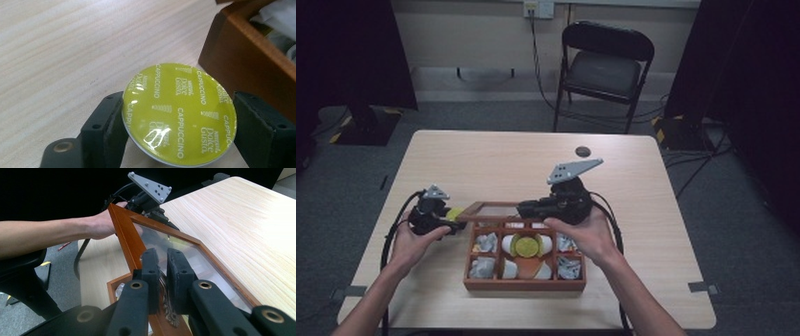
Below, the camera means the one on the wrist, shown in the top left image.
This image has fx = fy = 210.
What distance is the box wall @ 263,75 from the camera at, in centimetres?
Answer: 10.3
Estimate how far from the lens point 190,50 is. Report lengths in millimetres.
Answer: 158
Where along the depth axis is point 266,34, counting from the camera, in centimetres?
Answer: 11.3
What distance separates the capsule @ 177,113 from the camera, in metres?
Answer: 0.080
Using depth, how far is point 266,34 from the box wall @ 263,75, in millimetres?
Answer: 26
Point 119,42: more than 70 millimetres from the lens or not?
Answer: Yes
